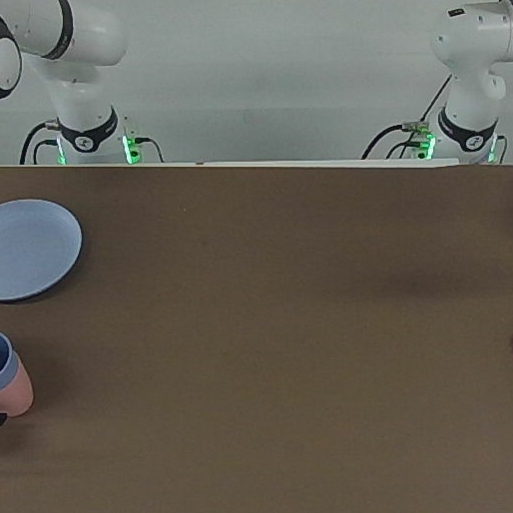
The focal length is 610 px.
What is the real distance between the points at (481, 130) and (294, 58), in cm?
68.7
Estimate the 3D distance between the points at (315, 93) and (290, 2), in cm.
30.1
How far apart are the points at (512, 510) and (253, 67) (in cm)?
137.6
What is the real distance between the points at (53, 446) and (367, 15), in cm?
135.4
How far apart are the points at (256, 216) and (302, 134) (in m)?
0.886
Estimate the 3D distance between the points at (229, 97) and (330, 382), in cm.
116.7
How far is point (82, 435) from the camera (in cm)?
91.1
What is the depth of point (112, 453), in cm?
89.6
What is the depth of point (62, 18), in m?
1.018
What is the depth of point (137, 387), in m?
0.960
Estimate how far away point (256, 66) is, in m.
1.768
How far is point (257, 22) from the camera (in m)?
1.657
